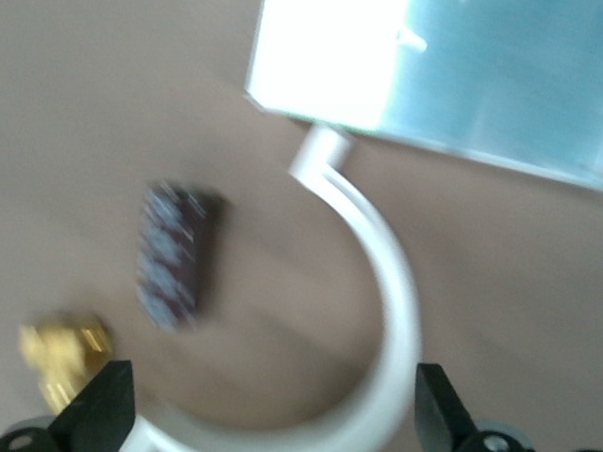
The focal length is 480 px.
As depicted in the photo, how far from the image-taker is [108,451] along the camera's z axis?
13.5cm

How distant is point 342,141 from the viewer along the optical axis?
0.204 meters

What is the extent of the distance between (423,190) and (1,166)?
0.219 metres

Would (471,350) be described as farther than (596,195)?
Yes

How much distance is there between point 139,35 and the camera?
0.730ft

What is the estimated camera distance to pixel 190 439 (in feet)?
0.811

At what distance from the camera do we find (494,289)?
0.214 meters

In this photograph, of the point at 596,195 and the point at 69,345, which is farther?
the point at 69,345

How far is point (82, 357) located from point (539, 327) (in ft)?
0.724

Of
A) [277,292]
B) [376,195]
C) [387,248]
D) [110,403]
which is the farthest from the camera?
[277,292]

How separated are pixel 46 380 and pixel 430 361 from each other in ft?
0.633

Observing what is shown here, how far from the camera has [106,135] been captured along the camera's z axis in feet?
0.778

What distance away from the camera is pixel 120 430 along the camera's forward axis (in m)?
0.144

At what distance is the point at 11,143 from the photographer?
0.249 m

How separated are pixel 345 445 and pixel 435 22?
0.180 meters

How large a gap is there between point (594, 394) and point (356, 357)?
0.107 metres

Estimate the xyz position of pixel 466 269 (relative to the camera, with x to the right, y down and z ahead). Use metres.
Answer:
(0.074, 0.020, 0.214)

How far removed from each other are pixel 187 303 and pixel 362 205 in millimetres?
91

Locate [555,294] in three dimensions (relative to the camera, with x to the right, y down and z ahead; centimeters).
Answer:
(11.1, 3.0, 20.9)

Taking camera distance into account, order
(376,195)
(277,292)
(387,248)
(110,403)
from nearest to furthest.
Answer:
(110,403) → (387,248) → (376,195) → (277,292)

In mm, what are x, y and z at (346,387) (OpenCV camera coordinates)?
(22, 80, 239)

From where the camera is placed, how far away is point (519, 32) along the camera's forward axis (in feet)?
0.509

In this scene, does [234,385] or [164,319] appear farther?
[234,385]
